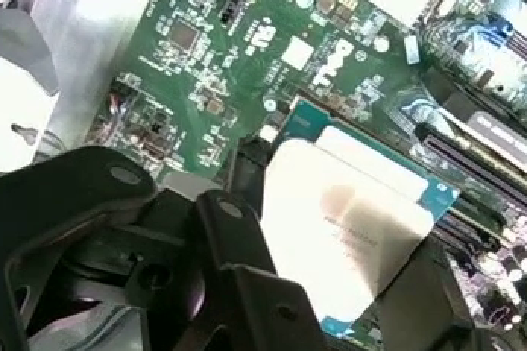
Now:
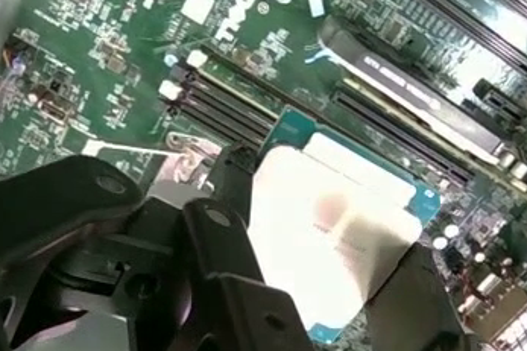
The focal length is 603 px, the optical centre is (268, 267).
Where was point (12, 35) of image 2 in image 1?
[116, 79]
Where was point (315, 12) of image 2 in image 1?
[410, 60]
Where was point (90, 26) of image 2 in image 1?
[192, 71]
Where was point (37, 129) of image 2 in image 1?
hidden
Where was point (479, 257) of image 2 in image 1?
out of view
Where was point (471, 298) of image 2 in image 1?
out of view
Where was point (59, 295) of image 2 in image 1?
on the gripper
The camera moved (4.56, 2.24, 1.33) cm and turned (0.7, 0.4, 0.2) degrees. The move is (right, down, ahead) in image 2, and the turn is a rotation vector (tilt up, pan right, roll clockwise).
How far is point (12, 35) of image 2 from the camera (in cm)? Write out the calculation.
In image 1: (116, 79)
Lens distortion: small
Without the rotation = (116, 79) rotated by (-0.7, -0.4, -0.2) degrees = (111, 87)
Shift in x = 111 - 12 = 99 px
Pixels from centre = 111 - 268 = -157 px
Depth = (focal length * move right - pixels from centre * move ahead) / shift = (603 * 4.56 - (-157) * 1.33) / 99 = (2749.68 - (-208.81)) / 99 = 2958.49 / 99 = 29.9 cm
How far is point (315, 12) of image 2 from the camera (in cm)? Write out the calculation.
In image 1: (410, 60)
Lens distortion: small
Without the rotation = (410, 60) rotated by (-0.7, -0.4, -0.2) degrees = (404, 68)
Shift in x = 404 - 315 = 89 px
Pixels from centre = 404 - 268 = 136 px
Depth = (focal length * move right - pixels from centre * move ahead) / shift = (603 * 4.56 - 136 * 1.33) / 89 = (2749.68 - 180.88) / 89 = 2568.8 / 89 = 28.9 cm
